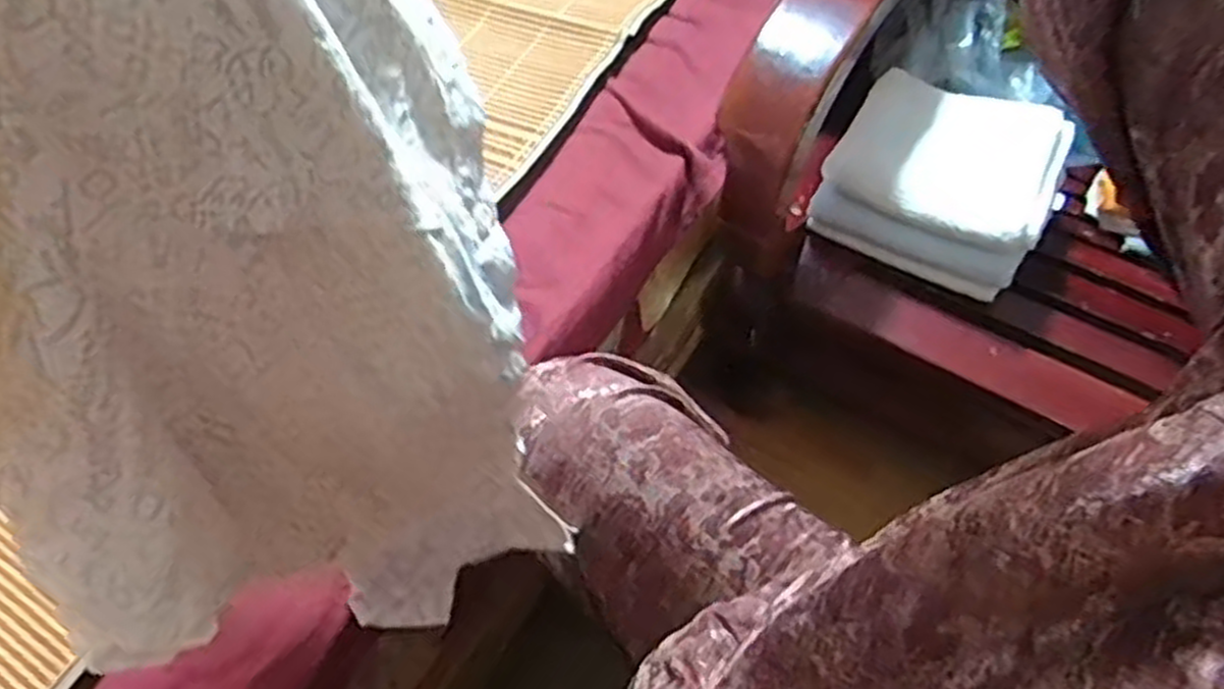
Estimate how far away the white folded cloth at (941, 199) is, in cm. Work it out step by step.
Edge pixels: (837, 141), (1049, 218)
True size ~ 20.9 cm
Size in pixels = sqrt((1049 - 837)**2 + (218 - 141)**2) = 226 px
Focal length ~ 820 px
Distance from the camera = focal length * true size / size in pixels = 820 * 20.9 / 226 = 75.8 cm
